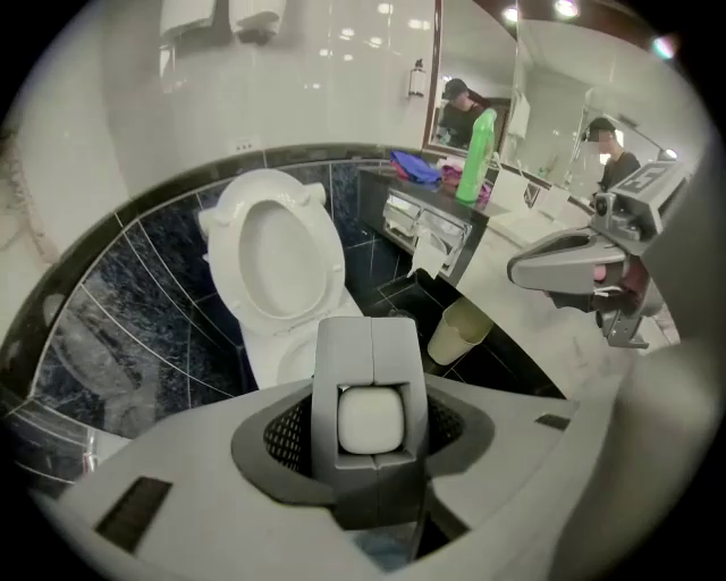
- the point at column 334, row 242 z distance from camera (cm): 47
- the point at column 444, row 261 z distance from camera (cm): 42
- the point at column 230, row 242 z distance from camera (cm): 33
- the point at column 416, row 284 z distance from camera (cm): 128
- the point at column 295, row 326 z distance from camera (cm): 55
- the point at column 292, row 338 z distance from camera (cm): 54
